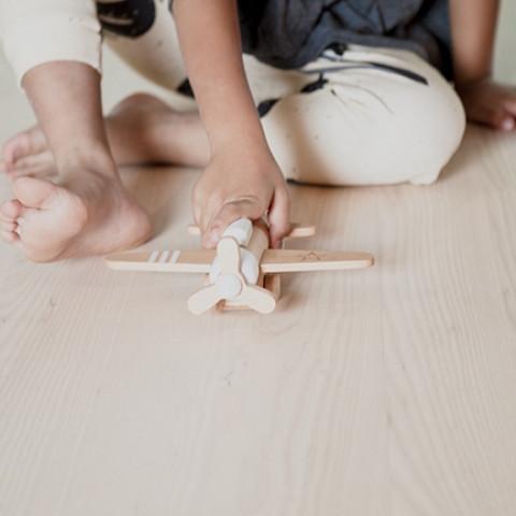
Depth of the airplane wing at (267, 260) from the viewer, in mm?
1007 mm
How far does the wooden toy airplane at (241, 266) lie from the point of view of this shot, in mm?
966 mm
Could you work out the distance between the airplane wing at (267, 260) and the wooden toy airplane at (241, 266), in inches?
1.8 in
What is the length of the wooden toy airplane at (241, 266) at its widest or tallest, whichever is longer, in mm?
183 mm
